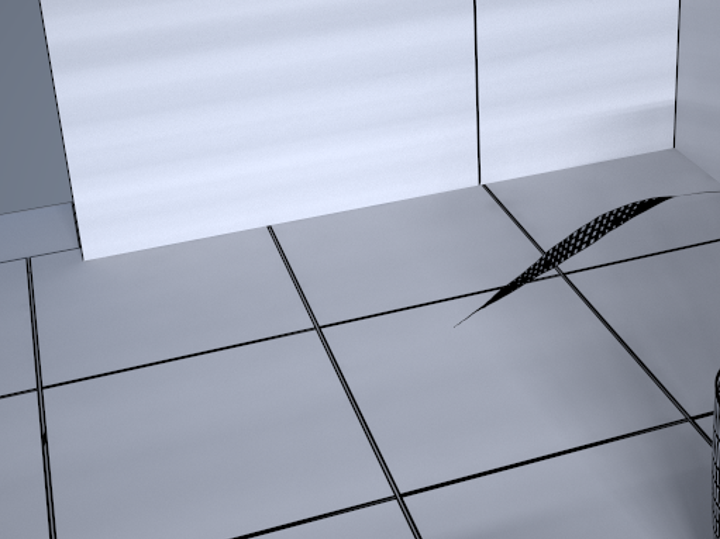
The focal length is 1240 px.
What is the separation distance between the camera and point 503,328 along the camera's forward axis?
2795 mm

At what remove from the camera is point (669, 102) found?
11.4 feet

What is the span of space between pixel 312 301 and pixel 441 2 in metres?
0.84

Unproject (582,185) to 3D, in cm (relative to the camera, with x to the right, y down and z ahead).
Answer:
(61, -23, 338)

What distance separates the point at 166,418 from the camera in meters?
2.60

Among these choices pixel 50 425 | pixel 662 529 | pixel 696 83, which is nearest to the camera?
pixel 662 529

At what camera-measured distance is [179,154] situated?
313 centimetres

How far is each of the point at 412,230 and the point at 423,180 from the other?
0.65 feet

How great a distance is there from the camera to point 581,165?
348 centimetres

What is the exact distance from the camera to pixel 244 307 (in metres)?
2.95

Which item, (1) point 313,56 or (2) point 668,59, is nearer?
(1) point 313,56

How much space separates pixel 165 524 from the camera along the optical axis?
233 cm

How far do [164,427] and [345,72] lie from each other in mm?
1050

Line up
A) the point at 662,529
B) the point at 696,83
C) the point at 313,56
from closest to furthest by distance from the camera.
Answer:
1. the point at 662,529
2. the point at 313,56
3. the point at 696,83

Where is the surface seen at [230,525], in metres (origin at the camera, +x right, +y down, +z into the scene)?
(-0.23, 0.45, 2.32)

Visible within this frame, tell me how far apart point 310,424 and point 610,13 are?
4.77 ft

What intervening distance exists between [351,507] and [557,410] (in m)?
0.48

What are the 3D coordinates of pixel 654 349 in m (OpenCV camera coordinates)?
(0.63, 0.17, 2.68)

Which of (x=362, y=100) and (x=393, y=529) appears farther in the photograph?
(x=362, y=100)

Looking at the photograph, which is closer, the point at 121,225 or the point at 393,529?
the point at 393,529

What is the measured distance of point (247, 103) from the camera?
3111mm

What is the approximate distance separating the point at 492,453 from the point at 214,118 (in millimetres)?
1170

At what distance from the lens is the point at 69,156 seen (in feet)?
10.0
